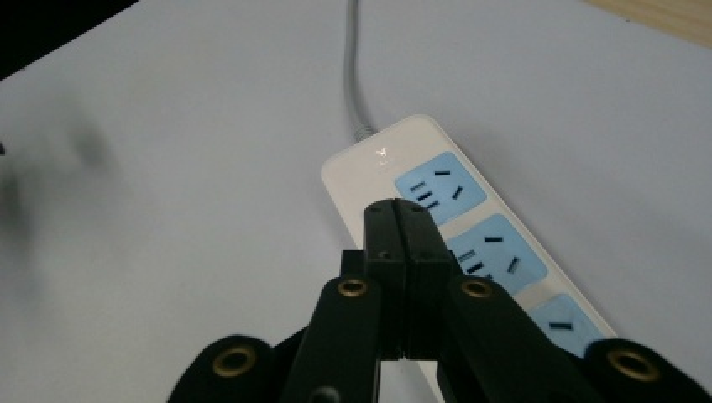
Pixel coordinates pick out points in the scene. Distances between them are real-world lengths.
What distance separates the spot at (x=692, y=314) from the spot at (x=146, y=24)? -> ~48.5 cm.
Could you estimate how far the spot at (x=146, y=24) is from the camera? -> ~37.8 cm.
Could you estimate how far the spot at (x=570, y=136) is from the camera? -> ~20.9 cm.
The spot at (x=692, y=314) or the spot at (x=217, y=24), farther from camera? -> The spot at (x=217, y=24).
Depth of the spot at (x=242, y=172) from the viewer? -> ~25.1 cm.
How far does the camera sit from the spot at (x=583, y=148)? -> ~20.4 cm.
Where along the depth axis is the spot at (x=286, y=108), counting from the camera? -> ~27.2 cm.
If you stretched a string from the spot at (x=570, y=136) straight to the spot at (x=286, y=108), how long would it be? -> ~18.9 cm.
